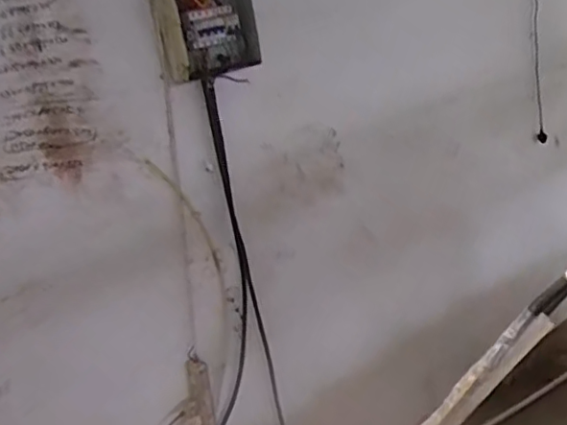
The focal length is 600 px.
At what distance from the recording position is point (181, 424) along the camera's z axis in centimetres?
149.7

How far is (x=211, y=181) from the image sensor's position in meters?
1.44

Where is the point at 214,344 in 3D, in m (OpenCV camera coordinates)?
(-0.175, 0.336, 1.525)

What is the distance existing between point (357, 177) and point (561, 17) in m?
1.00

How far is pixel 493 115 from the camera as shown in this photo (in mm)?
2049

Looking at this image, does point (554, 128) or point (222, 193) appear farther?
point (554, 128)

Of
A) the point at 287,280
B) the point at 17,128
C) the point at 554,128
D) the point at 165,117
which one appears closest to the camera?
the point at 17,128

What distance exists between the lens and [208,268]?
1481 millimetres

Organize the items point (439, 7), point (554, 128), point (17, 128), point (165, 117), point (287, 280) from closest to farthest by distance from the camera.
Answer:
point (17, 128) → point (165, 117) → point (287, 280) → point (439, 7) → point (554, 128)

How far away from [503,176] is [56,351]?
5.003ft

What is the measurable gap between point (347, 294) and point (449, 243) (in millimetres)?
429

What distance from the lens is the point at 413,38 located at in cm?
184.5

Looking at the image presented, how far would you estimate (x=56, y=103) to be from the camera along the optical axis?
4.332ft

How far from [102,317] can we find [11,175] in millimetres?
371

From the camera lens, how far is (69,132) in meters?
1.31

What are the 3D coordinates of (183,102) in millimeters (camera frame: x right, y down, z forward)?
(-230, -255, 1398)

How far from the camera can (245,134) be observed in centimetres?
146.9

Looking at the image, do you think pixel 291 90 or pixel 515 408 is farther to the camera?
pixel 515 408

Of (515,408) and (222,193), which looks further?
(515,408)

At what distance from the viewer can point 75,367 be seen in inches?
53.73

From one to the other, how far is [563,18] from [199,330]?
1638 mm

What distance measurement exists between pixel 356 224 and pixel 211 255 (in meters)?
0.50

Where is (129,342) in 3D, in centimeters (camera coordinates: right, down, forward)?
(-36.2, 30.6, 142.3)
